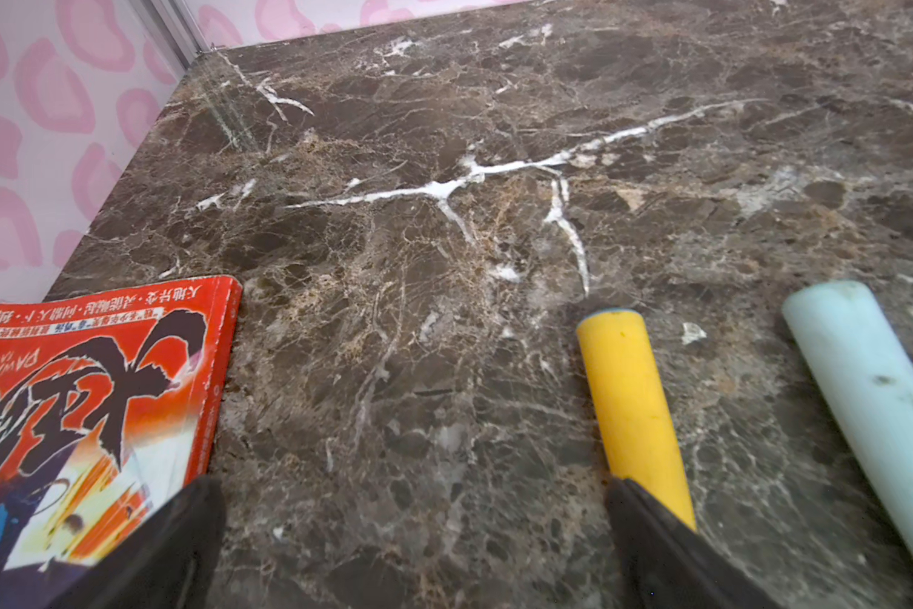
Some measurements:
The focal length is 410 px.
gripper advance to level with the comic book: 7.4 centimeters.
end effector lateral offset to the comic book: 15.8 centimeters left.
